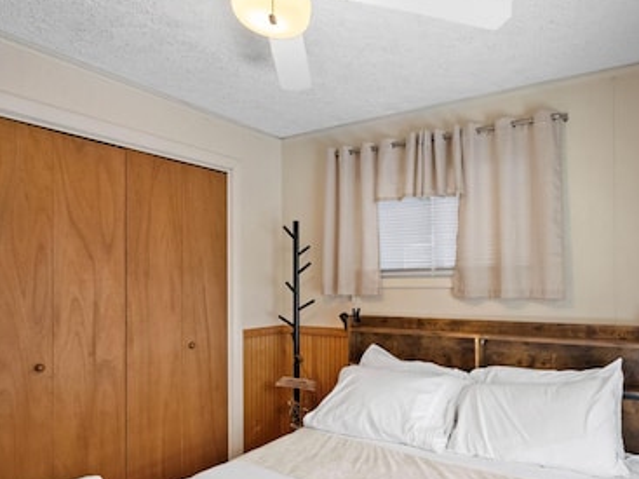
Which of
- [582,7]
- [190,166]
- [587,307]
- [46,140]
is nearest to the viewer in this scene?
[582,7]

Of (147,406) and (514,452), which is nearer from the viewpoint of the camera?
(514,452)

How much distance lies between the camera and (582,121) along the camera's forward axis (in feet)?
6.82

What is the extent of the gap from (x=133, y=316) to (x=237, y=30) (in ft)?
5.18

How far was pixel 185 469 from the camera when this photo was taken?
107 inches

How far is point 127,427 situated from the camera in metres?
2.50

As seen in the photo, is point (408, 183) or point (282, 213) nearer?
point (408, 183)

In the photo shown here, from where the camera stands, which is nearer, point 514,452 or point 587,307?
point 514,452

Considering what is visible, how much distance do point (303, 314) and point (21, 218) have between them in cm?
166

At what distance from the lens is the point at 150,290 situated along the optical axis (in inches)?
106

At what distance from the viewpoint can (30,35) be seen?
2238 mm

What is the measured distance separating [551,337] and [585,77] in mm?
1357

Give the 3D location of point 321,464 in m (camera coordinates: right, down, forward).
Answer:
(0.02, 0.96, 1.80)

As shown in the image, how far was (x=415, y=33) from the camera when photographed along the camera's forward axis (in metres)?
1.85

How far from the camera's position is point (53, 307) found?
2325 mm

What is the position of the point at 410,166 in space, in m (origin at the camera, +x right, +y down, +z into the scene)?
(0.58, -0.44, 2.63)

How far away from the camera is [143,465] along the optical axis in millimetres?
2539

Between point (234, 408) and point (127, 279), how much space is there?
1.08 meters

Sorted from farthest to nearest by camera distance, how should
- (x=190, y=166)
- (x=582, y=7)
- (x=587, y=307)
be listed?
1. (x=190, y=166)
2. (x=587, y=307)
3. (x=582, y=7)

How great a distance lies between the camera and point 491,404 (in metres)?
1.78

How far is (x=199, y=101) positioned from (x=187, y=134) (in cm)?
21

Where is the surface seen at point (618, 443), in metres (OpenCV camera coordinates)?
(1.24, 0.84, 1.52)

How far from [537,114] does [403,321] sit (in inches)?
56.2
